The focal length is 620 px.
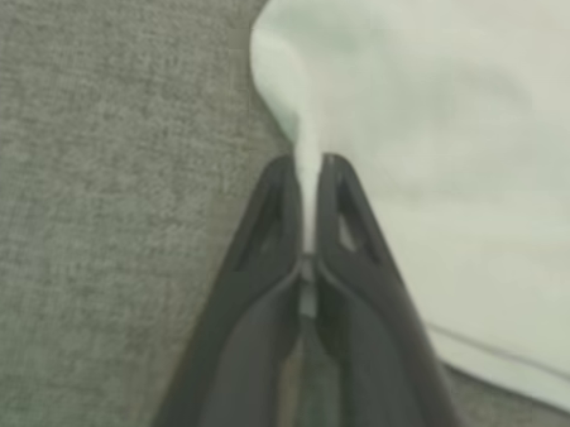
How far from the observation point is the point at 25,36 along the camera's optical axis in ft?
0.317

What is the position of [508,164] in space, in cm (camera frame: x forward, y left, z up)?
(10.2, -3.7, 0.8)

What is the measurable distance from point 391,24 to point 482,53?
0.016 metres

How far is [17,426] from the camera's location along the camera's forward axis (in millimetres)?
82

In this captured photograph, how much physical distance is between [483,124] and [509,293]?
0.028m

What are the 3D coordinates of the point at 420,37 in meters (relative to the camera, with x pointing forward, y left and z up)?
(0.103, -0.023, 0.030)

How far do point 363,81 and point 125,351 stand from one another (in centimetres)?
5.6

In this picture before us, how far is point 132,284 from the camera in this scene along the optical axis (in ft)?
0.289

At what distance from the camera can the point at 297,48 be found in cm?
10.3

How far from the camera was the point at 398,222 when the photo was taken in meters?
0.098

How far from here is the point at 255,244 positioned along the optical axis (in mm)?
86

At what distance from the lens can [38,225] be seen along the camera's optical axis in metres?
0.089

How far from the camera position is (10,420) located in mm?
82

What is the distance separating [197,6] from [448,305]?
64 millimetres

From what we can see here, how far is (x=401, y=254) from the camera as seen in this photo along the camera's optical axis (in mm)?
97

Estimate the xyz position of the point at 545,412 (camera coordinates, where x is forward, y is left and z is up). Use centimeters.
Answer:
(9.3, -3.8, -2.9)

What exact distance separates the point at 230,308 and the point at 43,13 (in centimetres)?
6.0
